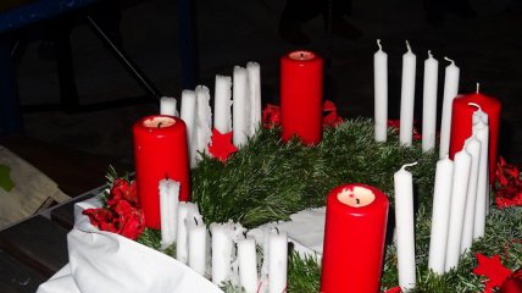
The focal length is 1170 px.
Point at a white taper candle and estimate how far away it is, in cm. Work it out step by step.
Location: (457, 208)
Opposite edges: (450, 269), (464, 150)
Size in the image = √((464 − 450)² + (269 − 150)²) = 120 px
Physical size ≈ 14.4 cm
Depth = focal length × physical size ÷ size in the image = 1170 × 14.4 ÷ 120 = 140.4 cm
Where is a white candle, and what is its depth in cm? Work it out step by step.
Location: (482, 172)
Opposite edges: (479, 108), (481, 237)
Size in the image = √((481 − 479)² + (237 − 108)²) = 129 px
Physical size ≈ 16.3 cm
Depth = focal length × physical size ÷ size in the image = 1170 × 16.3 ÷ 129 = 147.8 cm
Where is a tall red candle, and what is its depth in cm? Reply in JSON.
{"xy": [354, 243], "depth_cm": 137.6}
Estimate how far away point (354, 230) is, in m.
1.364
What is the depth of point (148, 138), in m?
1.551
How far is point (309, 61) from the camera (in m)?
1.742
